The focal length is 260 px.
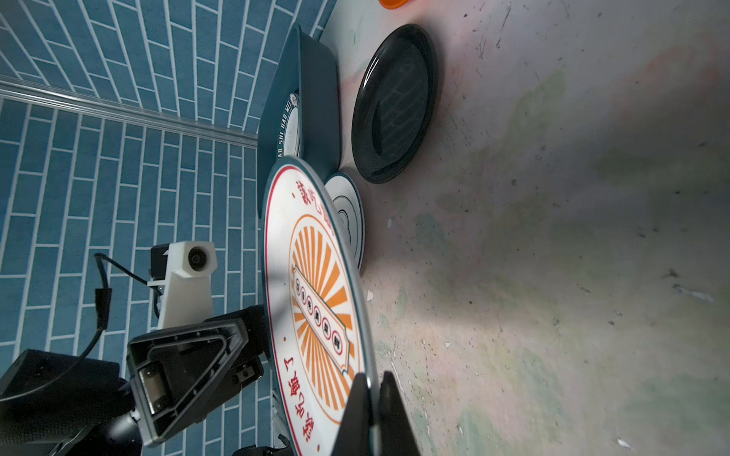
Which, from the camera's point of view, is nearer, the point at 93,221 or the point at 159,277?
the point at 159,277

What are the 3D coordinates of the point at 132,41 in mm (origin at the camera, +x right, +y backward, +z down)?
(-483, -522, -374)

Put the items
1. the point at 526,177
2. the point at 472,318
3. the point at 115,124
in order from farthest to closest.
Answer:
the point at 115,124
the point at 472,318
the point at 526,177

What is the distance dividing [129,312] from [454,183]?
80.2 centimetres

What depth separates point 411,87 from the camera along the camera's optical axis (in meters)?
0.268

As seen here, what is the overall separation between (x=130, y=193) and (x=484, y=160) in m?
0.859

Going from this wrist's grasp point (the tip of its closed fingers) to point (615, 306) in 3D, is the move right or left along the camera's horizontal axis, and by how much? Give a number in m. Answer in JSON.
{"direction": "right", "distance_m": 0.131}

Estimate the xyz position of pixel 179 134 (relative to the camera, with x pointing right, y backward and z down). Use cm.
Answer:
(-56.5, -75.8, -28.8)

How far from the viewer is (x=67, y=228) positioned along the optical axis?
1.957ft

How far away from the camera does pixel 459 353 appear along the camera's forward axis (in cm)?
21.7

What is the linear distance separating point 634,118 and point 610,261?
71mm

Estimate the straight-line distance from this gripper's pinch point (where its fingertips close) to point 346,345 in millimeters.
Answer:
39

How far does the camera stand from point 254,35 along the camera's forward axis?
0.533m

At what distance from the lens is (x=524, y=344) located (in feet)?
0.571

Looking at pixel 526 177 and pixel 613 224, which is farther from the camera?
pixel 526 177

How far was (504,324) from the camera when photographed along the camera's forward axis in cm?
18.6

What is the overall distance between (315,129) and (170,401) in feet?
1.083

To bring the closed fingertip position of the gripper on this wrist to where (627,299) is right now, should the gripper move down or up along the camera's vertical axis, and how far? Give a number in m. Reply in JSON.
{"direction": "up", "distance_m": 0.021}

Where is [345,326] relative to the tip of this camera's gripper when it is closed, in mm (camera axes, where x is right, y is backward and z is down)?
(-12, -36, -9)

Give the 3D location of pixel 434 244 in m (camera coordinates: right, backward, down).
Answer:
(0.060, -0.244, 0.006)

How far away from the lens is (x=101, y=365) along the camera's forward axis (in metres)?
0.207

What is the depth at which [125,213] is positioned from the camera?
0.657 meters

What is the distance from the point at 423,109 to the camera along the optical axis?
0.248 m

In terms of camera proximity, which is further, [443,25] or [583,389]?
[443,25]

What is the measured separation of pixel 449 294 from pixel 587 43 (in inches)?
7.12

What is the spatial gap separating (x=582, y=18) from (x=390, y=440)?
0.226 metres

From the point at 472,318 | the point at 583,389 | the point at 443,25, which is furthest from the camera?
the point at 443,25
